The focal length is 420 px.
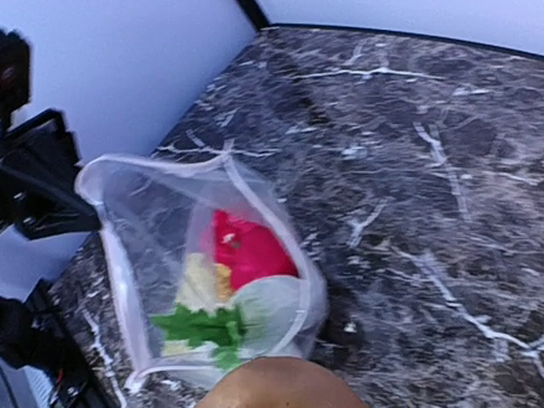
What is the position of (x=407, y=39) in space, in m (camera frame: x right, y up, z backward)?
(0.216, 0.269, -0.630)

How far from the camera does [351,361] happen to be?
0.397 meters

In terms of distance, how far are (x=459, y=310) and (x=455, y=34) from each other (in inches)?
17.70

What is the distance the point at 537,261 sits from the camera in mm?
357

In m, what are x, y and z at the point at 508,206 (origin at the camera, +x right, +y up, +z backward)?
(0.251, 0.000, -0.403)

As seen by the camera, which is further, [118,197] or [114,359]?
[114,359]

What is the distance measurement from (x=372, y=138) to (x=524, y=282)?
27.5 cm

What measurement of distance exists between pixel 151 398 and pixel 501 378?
1.319 ft

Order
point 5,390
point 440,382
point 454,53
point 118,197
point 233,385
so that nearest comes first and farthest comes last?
1. point 233,385
2. point 118,197
3. point 440,382
4. point 454,53
5. point 5,390

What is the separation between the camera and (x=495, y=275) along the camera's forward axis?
1.219 ft

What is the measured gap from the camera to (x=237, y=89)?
77.2 cm

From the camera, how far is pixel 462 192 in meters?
0.439

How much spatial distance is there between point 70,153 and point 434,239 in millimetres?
359

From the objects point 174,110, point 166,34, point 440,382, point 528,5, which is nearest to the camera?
point 440,382

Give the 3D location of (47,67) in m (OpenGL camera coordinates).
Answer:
(-0.391, 0.241, -0.647)

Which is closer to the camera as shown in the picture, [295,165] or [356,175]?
[356,175]

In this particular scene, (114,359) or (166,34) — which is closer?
(114,359)

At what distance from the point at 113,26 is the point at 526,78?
68.7 cm

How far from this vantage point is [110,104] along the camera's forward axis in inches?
29.61

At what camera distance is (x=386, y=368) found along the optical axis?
1.233ft

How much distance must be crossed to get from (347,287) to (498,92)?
321 millimetres

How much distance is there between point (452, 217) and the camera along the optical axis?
1.410 ft

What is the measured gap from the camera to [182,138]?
0.768 m
